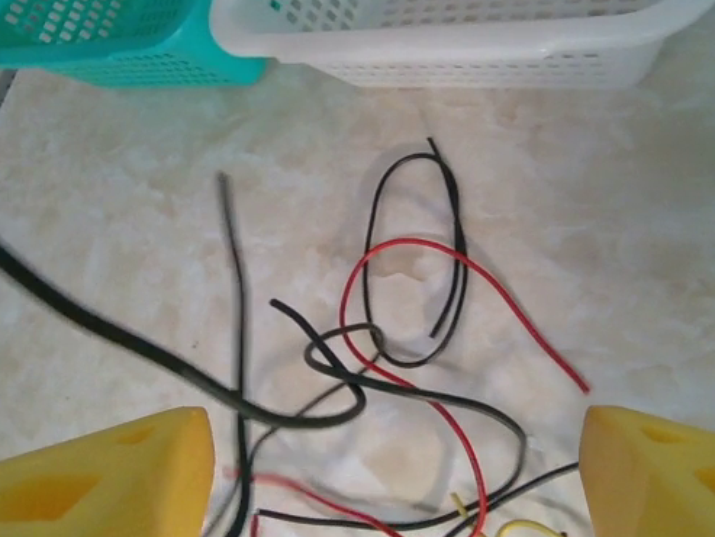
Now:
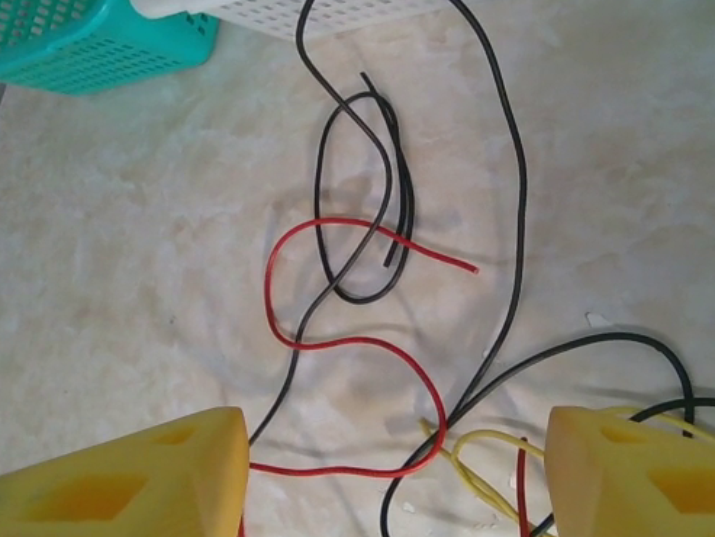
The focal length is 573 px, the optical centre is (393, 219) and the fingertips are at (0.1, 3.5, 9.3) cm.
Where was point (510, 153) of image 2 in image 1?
[572, 245]
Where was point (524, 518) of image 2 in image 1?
out of view
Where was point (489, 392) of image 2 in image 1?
[534, 486]
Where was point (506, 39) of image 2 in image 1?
[578, 131]
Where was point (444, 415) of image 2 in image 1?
[485, 498]
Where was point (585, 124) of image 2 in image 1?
[650, 232]
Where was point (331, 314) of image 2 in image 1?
[370, 371]
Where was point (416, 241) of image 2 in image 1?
[467, 315]
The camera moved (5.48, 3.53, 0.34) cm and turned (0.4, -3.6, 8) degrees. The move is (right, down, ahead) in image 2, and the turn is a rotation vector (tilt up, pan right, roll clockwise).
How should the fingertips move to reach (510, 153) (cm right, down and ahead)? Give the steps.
In image 1: (572, 245)
Lens distortion: small
Without the rotation = (572, 245) rotated by (-0.4, 3.6, -8) degrees = (615, 221)
Parallax in x = 615 - 510 = 105 px
Pixels from centre = 615 - 393 = 222 px
Depth = (focal length × move right - pixels from centre × move ahead) / parallax = (573 × 5.48 - 222 × 0.34) / 105 = (3140.04 - 75.48) / 105 = 3064.56 / 105 = 29.2 cm
Right of the camera = (x - centre x) × depth / focal length = (510 - 393) × 29.2 / 573 = 6.0 cm
Down from the camera = (y - centre y) × depth / focal length = (153 - 219) × 29.2 / 573 = -3.4 cm
Offset = (right, down, depth) - fingertips = (6.0, -3.4, 29.2) - (0.1, 3.5, 9.3) = (5.9, -6.9, 19.9) cm
Between the fingers? no
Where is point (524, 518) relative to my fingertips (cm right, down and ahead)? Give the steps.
In image 1: out of view, so can't triangulate
Estimated depth ≈ 22.2 cm
Right of the camera = (x - centre x) × depth / focal length = (524 - 393) × 22.2 / 573 = 5.1 cm
Down from the camera = (y - centre y) × depth / focal length = (518 - 219) × 22.2 / 573 = 11.6 cm
Offset = (right, down, depth) - fingertips = (5.1, 11.6, 22.2) - (0.1, 3.5, 9.3) = (5.0, 8.1, 12.9) cm
Between the fingers? no
